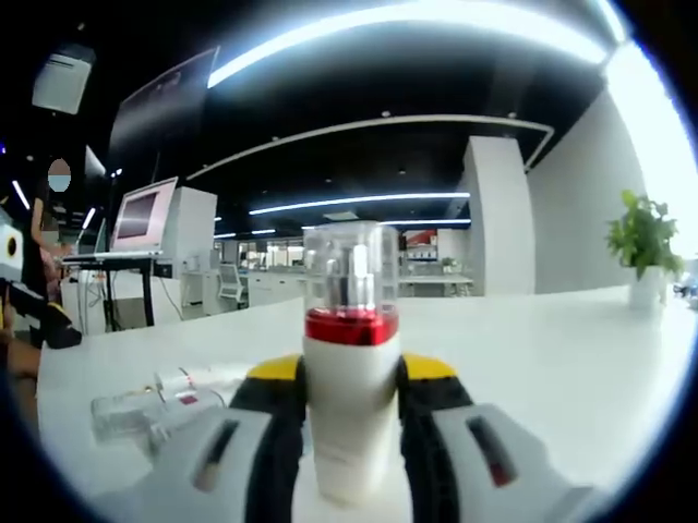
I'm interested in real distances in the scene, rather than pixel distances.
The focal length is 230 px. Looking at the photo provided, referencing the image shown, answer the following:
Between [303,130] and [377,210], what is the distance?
2.726 meters

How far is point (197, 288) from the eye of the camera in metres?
3.685

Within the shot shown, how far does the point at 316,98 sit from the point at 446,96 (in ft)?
4.591

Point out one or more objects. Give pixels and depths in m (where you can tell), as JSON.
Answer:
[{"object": "monitor", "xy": [141, 218]}, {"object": "white bottle", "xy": [350, 381], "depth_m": 0.089}, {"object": "plant", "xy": [642, 233]}]

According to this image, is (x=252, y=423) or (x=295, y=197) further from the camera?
(x=295, y=197)

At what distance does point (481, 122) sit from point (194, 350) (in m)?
3.164

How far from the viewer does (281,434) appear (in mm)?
60

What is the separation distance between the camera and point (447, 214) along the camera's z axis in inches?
181.92

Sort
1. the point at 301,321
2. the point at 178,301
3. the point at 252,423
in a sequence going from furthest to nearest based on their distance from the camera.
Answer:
the point at 178,301
the point at 301,321
the point at 252,423

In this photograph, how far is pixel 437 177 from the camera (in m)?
3.646

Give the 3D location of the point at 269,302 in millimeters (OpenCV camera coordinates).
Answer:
(-1002, 550, 2806)

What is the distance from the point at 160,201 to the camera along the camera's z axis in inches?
20.68

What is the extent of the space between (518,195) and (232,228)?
5.765m

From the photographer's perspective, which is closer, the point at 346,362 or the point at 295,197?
the point at 346,362

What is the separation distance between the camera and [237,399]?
67mm

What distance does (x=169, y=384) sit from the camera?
151 millimetres

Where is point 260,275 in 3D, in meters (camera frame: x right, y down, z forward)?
(-1.159, 0.205, 2.884)

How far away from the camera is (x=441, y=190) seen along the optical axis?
407.1cm
